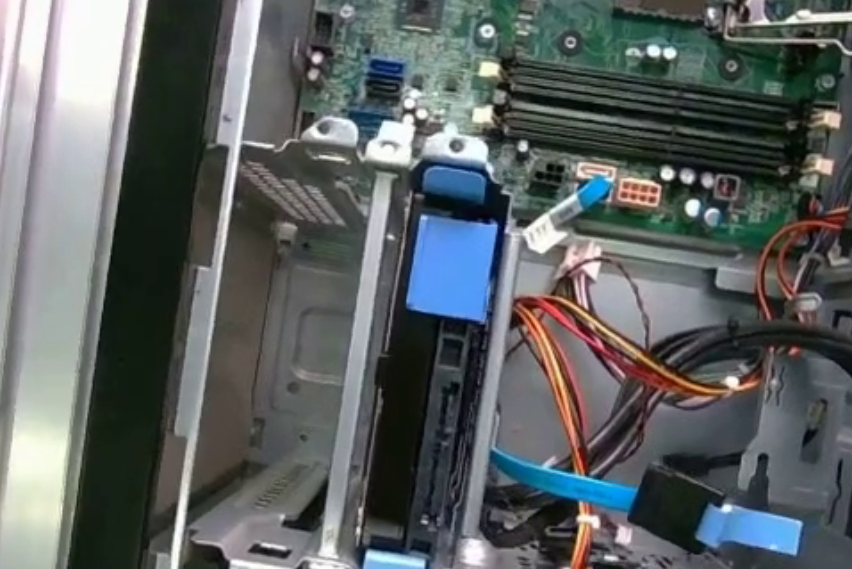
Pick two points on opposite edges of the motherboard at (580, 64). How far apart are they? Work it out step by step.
True span ≈ 24.5 cm
Endpoints: (310, 38), (835, 89)
Span in pixels = √((835 − 310)² + (89 − 38)²) = 527 px
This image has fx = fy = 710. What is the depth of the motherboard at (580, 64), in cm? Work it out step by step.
Depth = focal length × true span / span in pixels = 710 × 24.5 / 527 = 33.0 cm
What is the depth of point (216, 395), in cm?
27.5
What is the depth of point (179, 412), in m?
0.185
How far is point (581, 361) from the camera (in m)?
0.339
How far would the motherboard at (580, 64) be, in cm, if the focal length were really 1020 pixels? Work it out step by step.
Depth = focal length × true span / span in pixels = 1020 × 24.5 / 527 = 47.4 cm
